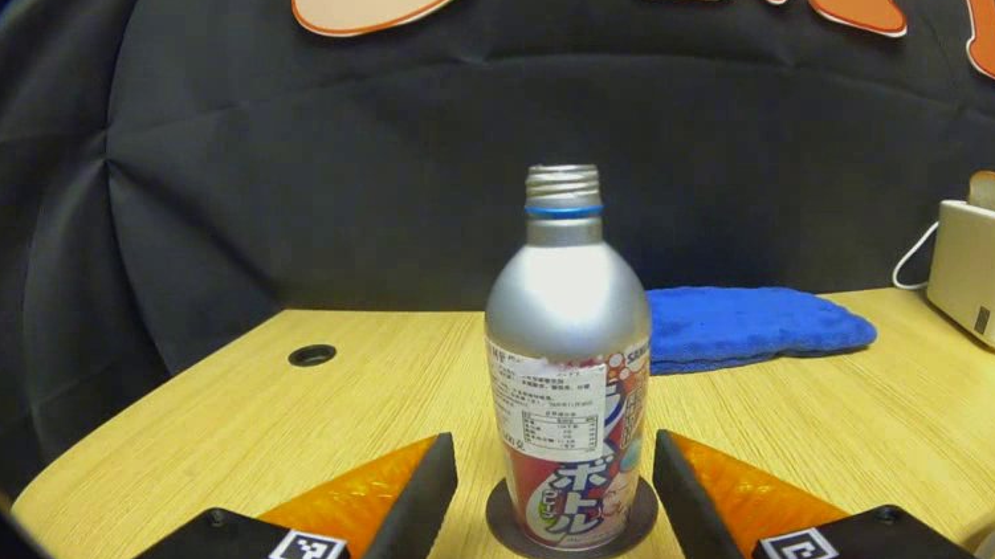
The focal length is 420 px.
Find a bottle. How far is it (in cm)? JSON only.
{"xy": [566, 302], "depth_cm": 11.8}
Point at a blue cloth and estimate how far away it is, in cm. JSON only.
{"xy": [720, 326], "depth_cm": 32.3}
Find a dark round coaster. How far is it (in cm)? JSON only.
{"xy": [501, 514], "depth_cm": 17.1}
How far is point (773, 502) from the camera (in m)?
0.09
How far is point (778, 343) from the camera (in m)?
0.31
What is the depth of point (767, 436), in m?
0.21
